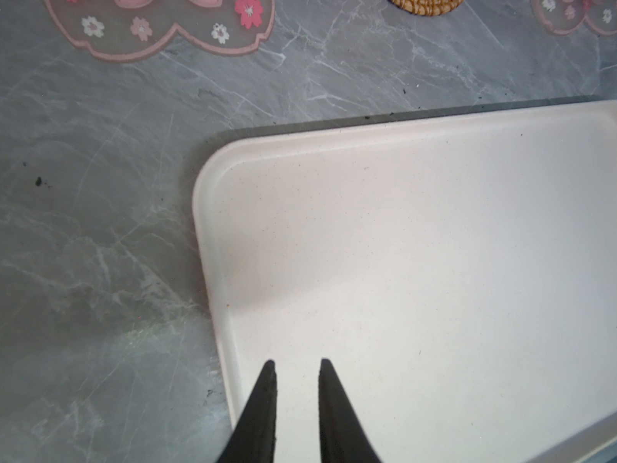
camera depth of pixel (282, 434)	16.4 cm
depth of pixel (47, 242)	12.8 cm
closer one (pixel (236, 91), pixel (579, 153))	pixel (236, 91)
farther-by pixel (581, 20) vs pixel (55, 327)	10.6 cm
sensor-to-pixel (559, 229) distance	23.1 cm
